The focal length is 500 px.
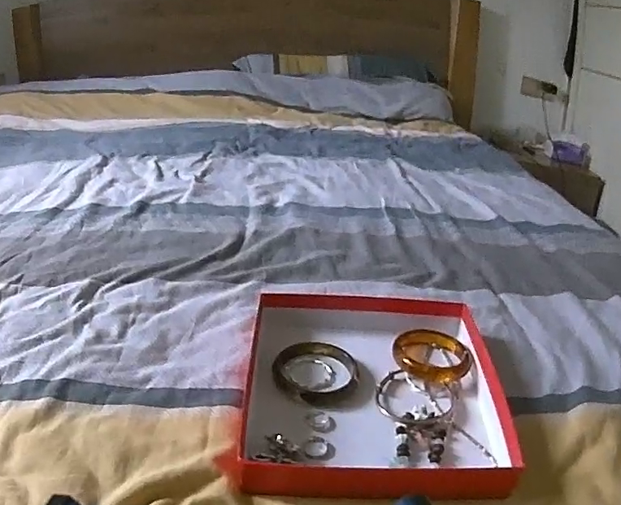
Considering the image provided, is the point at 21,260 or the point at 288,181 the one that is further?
the point at 288,181

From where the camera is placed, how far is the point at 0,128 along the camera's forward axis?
1.312 m

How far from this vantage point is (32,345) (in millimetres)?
431

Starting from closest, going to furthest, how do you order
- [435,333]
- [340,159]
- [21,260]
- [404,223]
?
1. [435,333]
2. [21,260]
3. [404,223]
4. [340,159]

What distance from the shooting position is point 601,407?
0.396m

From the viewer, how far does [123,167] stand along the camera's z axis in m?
0.989

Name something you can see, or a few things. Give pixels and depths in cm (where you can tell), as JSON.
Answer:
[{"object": "striped duvet", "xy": [100, 275], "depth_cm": 56.1}, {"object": "amber bangle", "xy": [433, 356]}, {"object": "red tray", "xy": [380, 488], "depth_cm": 30.8}, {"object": "dark bangle", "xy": [317, 374]}]

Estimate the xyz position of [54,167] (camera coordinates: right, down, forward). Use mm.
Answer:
(-558, -216, 1007)

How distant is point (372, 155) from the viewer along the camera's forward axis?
3.786 feet

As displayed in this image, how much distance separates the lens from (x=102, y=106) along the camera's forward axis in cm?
146.5

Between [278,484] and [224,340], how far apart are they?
0.186m

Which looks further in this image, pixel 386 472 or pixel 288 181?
pixel 288 181

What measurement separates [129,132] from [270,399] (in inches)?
42.42

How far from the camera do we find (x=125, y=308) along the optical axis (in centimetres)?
49.9

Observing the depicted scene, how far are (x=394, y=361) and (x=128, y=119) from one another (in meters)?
1.236

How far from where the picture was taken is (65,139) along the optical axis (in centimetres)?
123.9

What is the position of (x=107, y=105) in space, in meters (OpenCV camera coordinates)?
(-0.622, -0.500, 1.468)

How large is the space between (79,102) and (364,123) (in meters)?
0.908
